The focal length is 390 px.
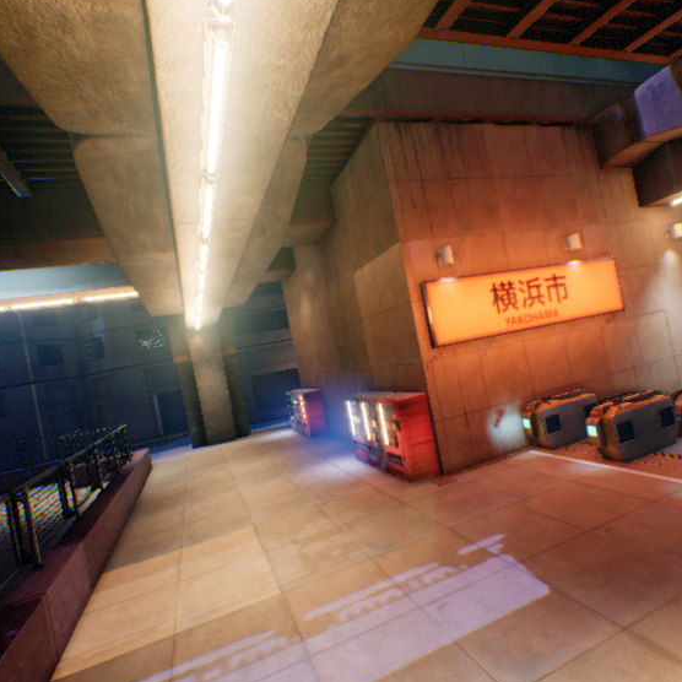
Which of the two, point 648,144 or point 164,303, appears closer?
point 648,144

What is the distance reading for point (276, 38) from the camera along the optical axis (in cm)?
359

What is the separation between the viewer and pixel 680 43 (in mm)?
10221

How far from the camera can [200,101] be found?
4145mm

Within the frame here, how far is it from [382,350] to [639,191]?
32.1ft

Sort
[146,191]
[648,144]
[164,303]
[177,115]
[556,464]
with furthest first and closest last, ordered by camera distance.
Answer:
[164,303] > [648,144] > [556,464] > [146,191] > [177,115]

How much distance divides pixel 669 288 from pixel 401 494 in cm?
1159

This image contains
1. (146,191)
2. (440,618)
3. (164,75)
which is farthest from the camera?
(146,191)

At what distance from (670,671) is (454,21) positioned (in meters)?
9.98

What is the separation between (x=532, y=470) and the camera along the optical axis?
28.9 ft

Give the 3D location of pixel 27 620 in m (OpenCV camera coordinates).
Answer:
(-3.72, 3.31, 4.41)

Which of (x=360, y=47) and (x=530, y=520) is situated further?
(x=530, y=520)

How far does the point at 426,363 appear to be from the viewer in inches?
382

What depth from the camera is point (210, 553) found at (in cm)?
744

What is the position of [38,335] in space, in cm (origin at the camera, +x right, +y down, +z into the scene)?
(-2198, -36, 2788)

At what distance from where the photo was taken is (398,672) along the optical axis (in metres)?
3.93

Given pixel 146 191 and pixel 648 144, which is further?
pixel 648 144

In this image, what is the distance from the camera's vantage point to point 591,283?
11725 millimetres

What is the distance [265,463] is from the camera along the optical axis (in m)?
14.1

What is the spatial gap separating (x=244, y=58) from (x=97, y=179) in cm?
536

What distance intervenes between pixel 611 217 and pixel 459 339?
7151 millimetres

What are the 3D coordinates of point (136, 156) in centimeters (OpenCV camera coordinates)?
(-379, -340, 729)

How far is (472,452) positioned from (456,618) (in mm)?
5720
